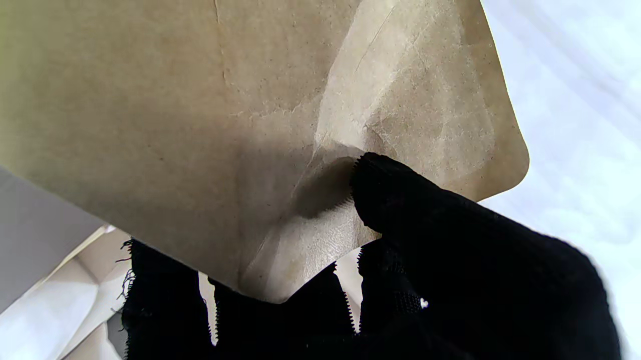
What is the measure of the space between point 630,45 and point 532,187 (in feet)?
1.243

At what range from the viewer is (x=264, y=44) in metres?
0.083

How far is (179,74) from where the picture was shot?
0.073 meters

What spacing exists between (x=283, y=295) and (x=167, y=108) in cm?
6.8

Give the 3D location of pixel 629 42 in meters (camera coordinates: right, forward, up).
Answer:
(0.642, 0.542, 0.281)

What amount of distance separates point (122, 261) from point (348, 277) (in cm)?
44.6

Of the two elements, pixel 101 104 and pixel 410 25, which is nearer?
pixel 101 104

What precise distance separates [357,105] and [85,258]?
65.4 centimetres

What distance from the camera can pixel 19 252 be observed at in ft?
1.221

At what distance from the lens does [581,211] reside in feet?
1.622

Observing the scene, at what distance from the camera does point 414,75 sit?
0.128m

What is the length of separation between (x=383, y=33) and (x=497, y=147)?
10.1cm

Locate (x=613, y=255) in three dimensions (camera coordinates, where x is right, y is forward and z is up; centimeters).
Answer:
(53.6, 48.2, -13.7)

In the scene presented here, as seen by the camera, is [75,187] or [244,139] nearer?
[75,187]

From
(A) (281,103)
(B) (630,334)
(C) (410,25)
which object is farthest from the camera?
(B) (630,334)

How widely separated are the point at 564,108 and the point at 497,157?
53.7 cm

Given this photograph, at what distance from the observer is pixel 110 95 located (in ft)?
0.216

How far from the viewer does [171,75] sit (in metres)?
0.072

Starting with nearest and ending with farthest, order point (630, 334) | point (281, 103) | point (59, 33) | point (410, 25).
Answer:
point (59, 33)
point (281, 103)
point (410, 25)
point (630, 334)

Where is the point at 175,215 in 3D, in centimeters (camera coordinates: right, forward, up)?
(-3.9, 7.5, -1.0)

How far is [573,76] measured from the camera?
53.5 cm

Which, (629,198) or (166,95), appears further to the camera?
(629,198)

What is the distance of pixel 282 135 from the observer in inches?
3.51
